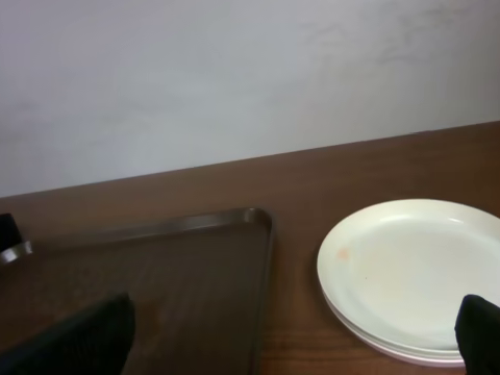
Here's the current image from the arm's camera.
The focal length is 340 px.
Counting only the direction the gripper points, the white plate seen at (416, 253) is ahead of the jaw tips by 7.9 inches.
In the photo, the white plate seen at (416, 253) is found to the right of the gripper.
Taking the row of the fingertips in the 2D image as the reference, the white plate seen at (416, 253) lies above it.
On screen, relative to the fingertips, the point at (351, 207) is higher.
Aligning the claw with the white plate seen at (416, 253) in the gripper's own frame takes 4.7 inches right and 4.9 inches down.
